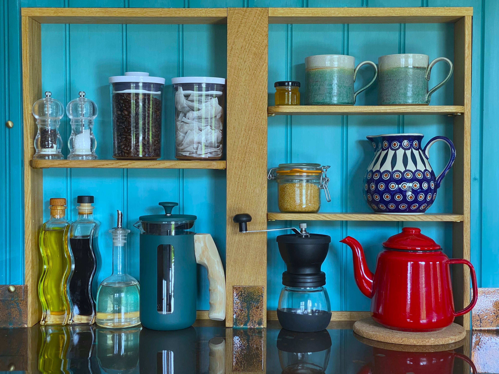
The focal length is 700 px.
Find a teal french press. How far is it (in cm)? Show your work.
Location: (176, 270)
Endpoints: (168, 201), (182, 328)
Apparent span = √((182 − 168)² + (328 − 201)²) = 128 px
True span ≈ 22.7 cm
Depth = focal length × true span / apparent span = 700 × 22.7 / 128 = 124.1 cm
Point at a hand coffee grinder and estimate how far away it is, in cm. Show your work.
Location: (300, 277)
Endpoints: (286, 227), (315, 330)
Apparent span = √((315 − 286)² + (330 − 227)²) = 107 px
True span ≈ 18.9 cm
Depth = focal length × true span / apparent span = 700 × 18.9 / 107 = 123.6 cm
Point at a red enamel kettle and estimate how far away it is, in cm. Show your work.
Location: (409, 282)
Endpoints: (341, 240), (462, 314)
Apparent span = √((462 − 341)² + (314 − 240)²) = 142 px
True span ≈ 24.6 cm
Depth = focal length × true span / apparent span = 700 × 24.6 / 142 = 121.3 cm
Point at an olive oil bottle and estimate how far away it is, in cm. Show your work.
Location: (55, 266)
Endpoints: (55, 324), (56, 198)
Apparent span = √((56 − 55)² + (324 − 198)²) = 126 px
True span ≈ 23.5 cm
Depth = focal length × true span / apparent span = 700 × 23.5 / 126 = 130.6 cm
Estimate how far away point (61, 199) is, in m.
1.306
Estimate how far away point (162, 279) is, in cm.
123.7
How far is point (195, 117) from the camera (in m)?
1.247
